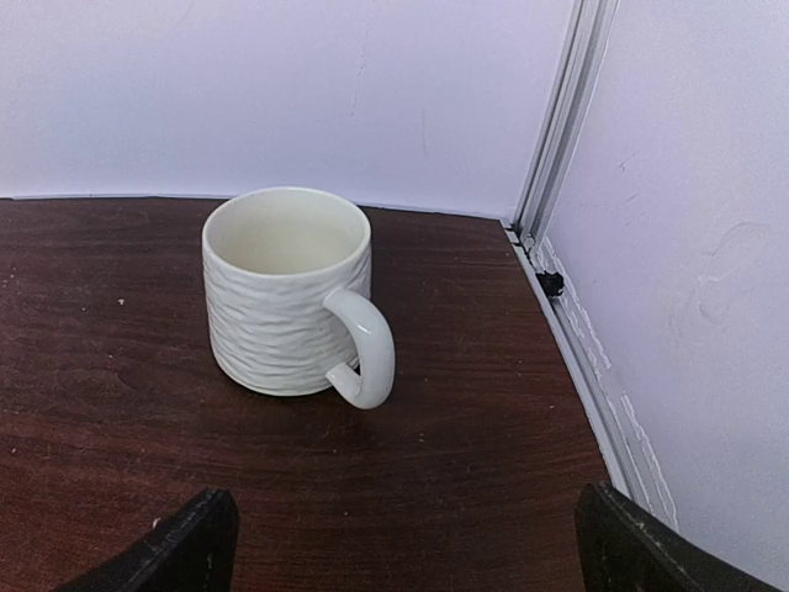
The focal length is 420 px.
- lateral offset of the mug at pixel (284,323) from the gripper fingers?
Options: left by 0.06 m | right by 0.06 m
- left by 0.06 m
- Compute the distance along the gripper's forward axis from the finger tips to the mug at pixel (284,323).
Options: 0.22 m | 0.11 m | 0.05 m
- 0.11 m
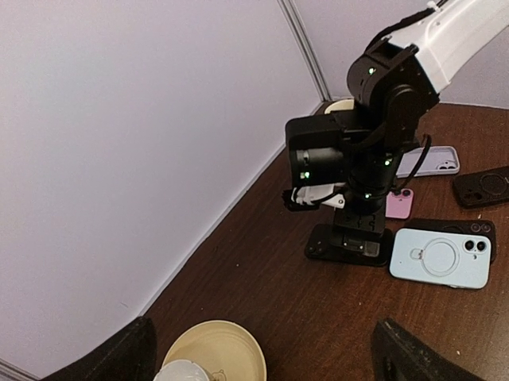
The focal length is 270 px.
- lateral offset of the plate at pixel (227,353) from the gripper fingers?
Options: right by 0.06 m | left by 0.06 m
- left by 0.06 m
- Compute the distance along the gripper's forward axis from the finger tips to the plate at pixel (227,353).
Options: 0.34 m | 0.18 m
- 0.18 m
